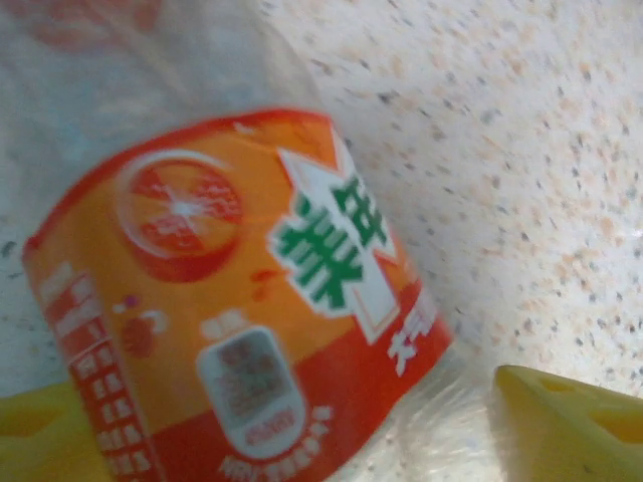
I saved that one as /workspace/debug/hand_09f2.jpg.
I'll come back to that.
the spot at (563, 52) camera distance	11.2 cm
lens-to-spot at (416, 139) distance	10.6 cm
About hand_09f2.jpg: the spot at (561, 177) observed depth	11.1 cm
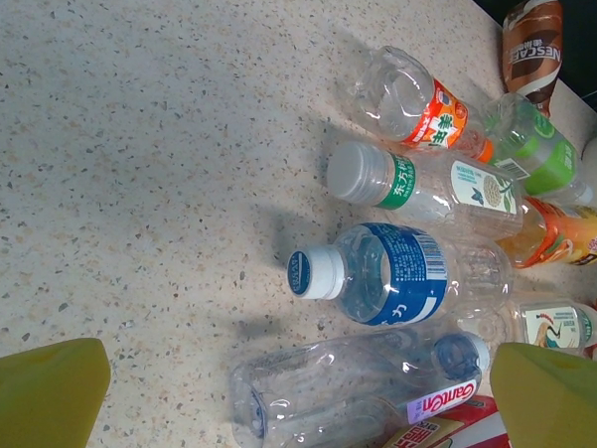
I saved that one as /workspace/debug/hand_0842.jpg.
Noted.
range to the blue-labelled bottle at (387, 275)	21.5 cm
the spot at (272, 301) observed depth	24.1 cm
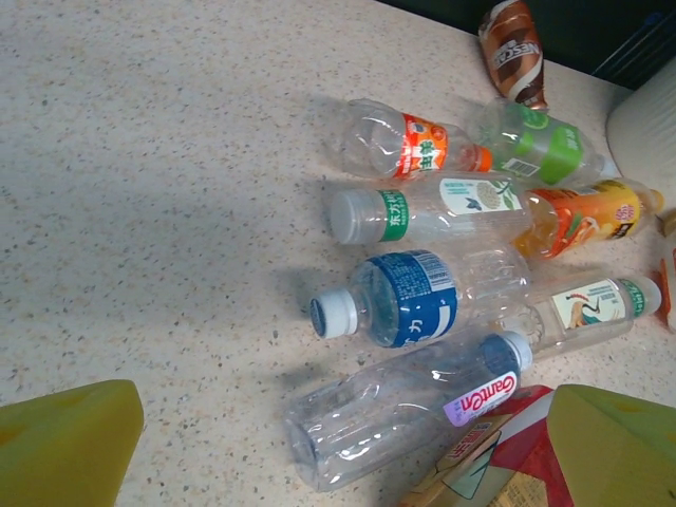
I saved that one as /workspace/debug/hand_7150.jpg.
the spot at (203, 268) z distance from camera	28.1 cm
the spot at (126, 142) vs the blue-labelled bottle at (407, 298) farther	the spot at (126, 142)
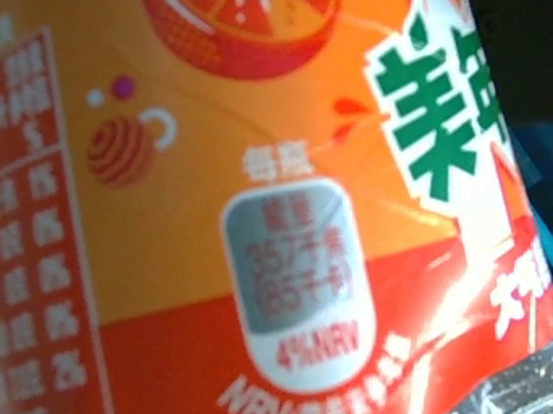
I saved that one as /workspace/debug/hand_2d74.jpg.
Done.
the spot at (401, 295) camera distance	5.7 cm
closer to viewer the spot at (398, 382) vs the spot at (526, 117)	the spot at (398, 382)
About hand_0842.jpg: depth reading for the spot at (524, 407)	8.2 cm
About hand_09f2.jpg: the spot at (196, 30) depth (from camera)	9.2 cm
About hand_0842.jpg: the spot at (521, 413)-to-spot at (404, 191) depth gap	17.7 cm
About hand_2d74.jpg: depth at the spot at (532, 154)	61.3 cm
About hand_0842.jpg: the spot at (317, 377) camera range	20.8 cm
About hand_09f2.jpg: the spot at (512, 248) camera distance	10.8 cm
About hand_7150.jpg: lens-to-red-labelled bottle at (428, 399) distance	24.4 cm
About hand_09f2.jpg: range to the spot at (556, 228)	11.0 cm
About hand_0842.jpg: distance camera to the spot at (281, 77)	28.3 cm
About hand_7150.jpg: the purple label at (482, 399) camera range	25.7 cm
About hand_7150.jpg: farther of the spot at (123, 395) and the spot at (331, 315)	the spot at (331, 315)
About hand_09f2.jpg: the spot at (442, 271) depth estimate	10.5 cm
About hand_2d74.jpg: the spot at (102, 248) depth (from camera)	5.5 cm
